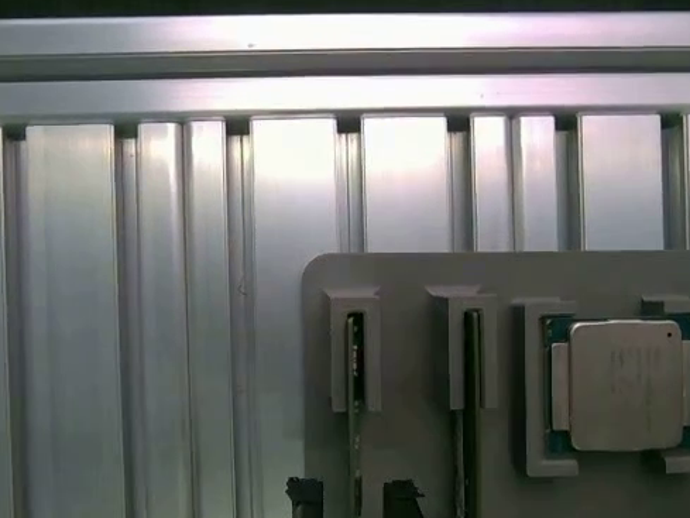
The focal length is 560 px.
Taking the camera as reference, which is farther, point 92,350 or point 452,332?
point 92,350

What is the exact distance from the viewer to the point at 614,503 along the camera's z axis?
193 mm

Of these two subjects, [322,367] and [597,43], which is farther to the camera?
[597,43]

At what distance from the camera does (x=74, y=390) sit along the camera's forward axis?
19.1 cm

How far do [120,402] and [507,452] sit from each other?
5.40 inches

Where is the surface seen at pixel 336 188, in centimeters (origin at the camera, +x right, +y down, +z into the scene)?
(-0.3, -2.5, 20.2)

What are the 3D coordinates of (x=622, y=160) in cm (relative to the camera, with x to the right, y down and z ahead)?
(10.2, -3.6, 20.8)

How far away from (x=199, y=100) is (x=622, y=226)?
0.160m

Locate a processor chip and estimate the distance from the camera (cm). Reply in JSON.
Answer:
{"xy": [624, 383], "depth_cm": 18.2}

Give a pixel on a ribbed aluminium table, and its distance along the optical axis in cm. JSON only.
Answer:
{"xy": [89, 369], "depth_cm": 19.2}

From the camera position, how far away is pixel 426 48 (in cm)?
20.8

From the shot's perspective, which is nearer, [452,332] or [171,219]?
[452,332]

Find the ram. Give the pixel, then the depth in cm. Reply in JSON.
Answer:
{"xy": [356, 369], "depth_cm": 17.0}

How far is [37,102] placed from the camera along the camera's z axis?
0.645 feet

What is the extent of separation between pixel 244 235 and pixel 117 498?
0.105 meters

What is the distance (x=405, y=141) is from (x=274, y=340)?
0.086 m

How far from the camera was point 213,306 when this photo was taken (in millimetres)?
197

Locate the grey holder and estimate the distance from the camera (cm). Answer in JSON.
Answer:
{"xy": [440, 277], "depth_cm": 19.6}

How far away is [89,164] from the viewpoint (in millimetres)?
197

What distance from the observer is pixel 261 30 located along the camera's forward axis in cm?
20.4

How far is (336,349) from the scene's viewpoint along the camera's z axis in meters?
0.170
